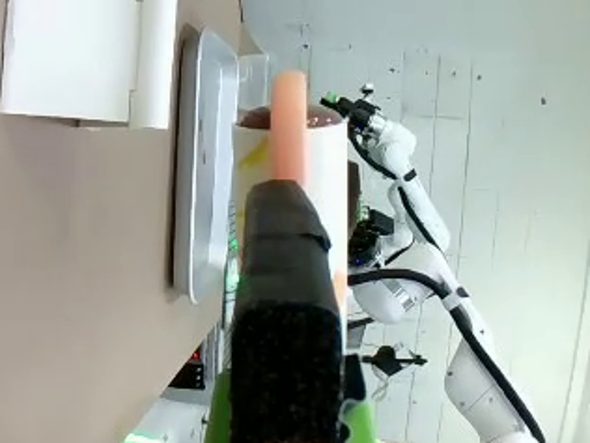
The point at (47, 19) has a depth from the camera of 0.38 m.
The image puts the point at (376, 270) at a depth of 1.23 m.
From the lens, the point at (585, 395) is about 3.91 m away.
Relative to the camera, the point at (249, 361) sits at a depth of 0.11 m.
